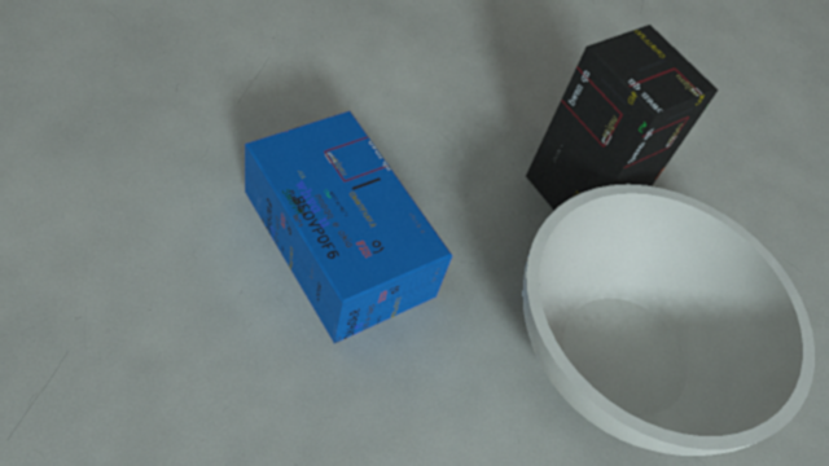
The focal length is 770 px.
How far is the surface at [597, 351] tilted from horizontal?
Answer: 0 degrees
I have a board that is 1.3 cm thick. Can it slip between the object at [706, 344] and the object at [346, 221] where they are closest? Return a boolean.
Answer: true
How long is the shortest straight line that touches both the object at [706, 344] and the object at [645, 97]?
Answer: 0.4 cm
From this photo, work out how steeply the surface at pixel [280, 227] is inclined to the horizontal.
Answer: 90 degrees
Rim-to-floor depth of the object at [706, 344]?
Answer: 4.0 cm
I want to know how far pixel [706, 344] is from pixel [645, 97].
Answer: 10.0 cm
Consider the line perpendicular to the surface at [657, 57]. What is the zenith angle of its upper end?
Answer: 0 degrees
